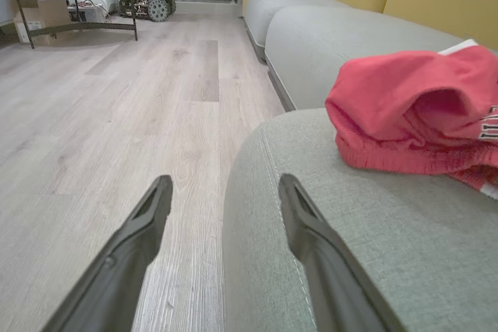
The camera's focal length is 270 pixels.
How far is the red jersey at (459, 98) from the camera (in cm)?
21.9
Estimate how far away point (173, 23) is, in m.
2.877
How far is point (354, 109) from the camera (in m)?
0.230
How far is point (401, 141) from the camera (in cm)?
23.2
